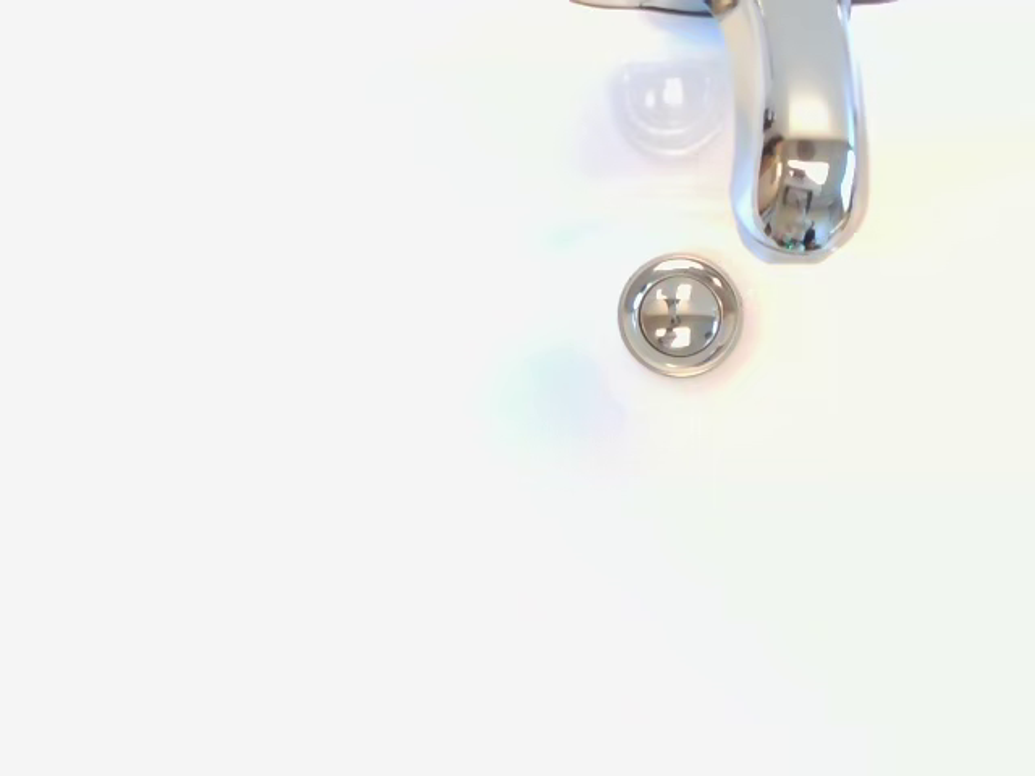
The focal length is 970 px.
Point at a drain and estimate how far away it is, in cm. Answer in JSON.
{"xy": [681, 312], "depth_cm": 47.4}
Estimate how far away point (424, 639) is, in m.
0.475
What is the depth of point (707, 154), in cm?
49.3
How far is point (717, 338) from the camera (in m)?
0.472
